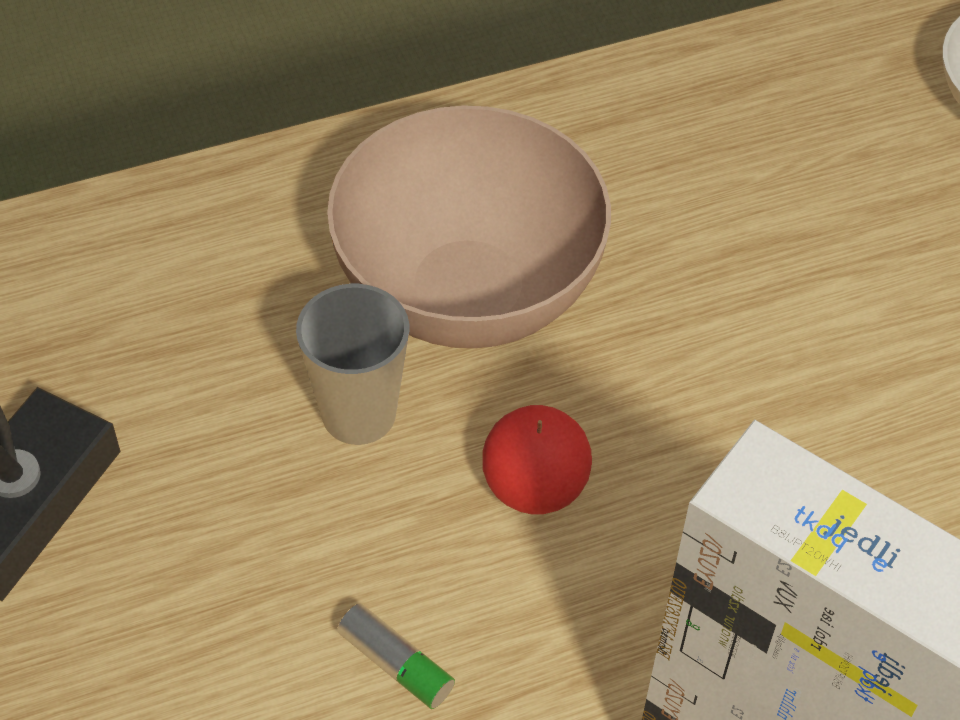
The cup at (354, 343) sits 1052 millimetres from the camera.
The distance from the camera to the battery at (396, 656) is 953 millimetres.
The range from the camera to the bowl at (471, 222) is 1153 millimetres.
